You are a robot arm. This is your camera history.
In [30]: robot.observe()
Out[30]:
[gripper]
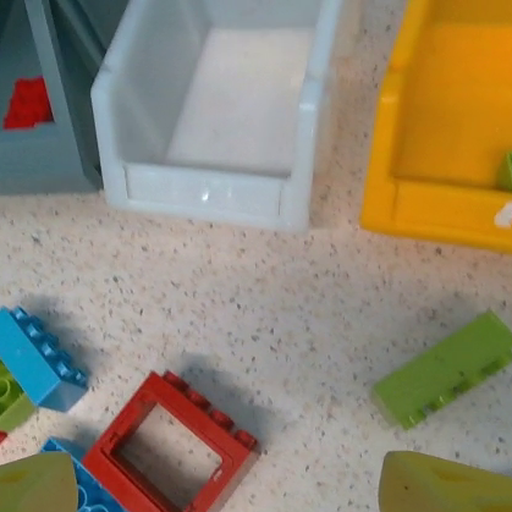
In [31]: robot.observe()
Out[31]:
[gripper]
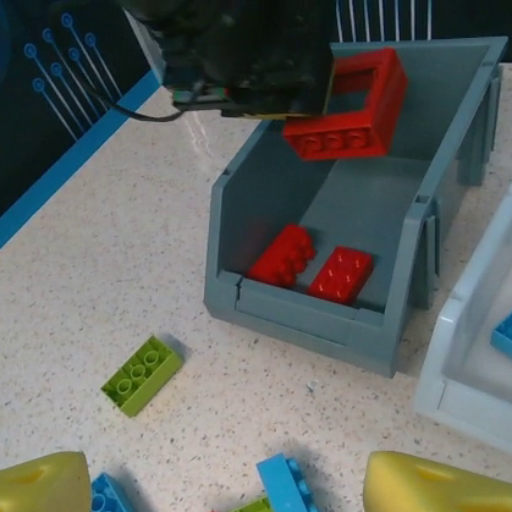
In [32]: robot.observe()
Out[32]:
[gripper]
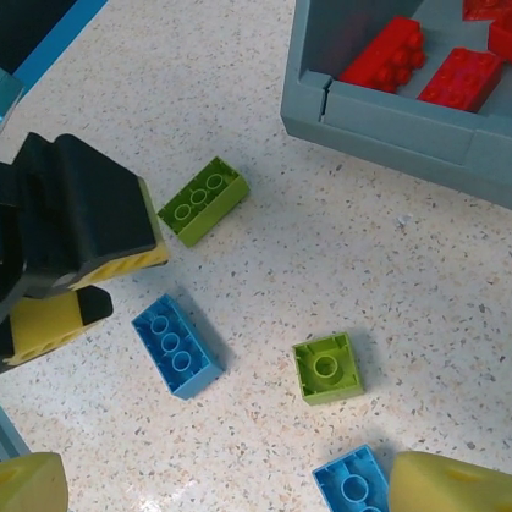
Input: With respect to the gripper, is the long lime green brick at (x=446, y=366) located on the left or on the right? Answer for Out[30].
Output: right
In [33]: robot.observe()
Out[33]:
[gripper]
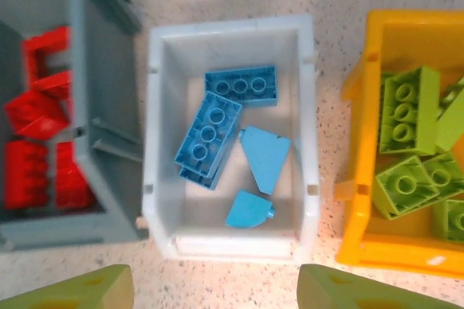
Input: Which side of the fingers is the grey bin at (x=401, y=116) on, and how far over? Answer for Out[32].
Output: right by 9.8 centimetres
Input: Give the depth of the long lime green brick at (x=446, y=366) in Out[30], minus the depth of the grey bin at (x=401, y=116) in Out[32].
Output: -5.3 centimetres
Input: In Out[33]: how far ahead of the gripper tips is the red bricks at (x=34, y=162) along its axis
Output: 20.4 centimetres
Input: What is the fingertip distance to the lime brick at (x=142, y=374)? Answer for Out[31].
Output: 31.9 centimetres
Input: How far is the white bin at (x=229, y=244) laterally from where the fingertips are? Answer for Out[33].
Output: right by 1.3 centimetres
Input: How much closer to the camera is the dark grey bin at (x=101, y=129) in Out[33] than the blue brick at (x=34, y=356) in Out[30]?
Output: 4.5 centimetres
